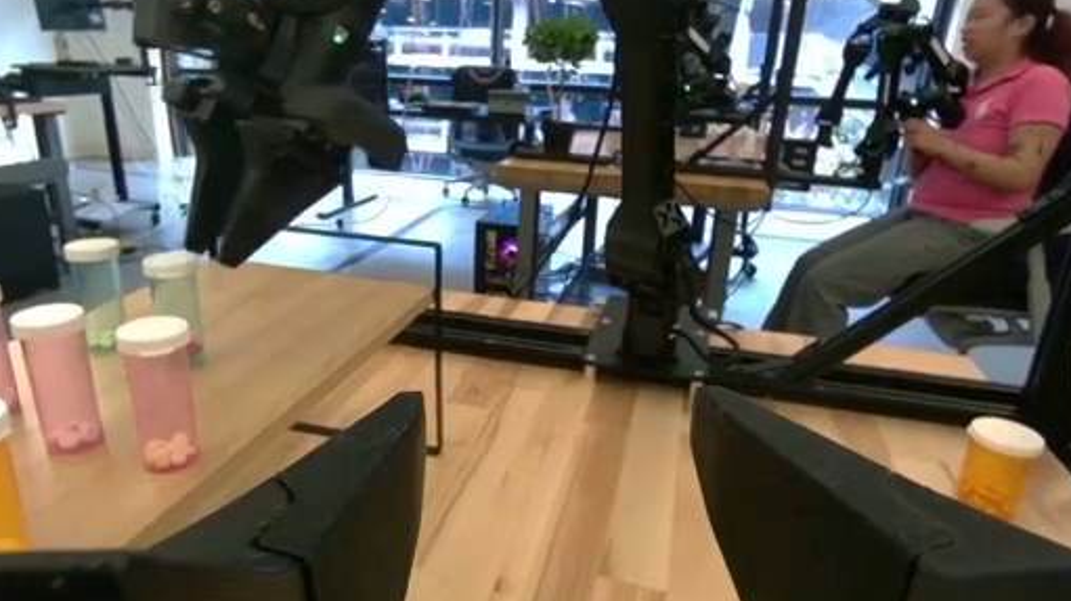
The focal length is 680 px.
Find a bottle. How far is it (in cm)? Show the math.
Location: (49, 325)
Edge pixels: (46, 307), (68, 454)
Apparent span = √((68 - 46)² + (454 - 307)²) = 149 px
Actual span ≈ 6.6 cm
Depth = focal length × actual span / apparent span = 680 × 6.6 / 149 = 30.1 cm
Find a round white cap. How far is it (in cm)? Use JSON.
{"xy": [149, 336], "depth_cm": 26.6}
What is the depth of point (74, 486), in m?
0.27
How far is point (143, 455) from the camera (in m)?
0.29
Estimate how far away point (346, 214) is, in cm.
418.9
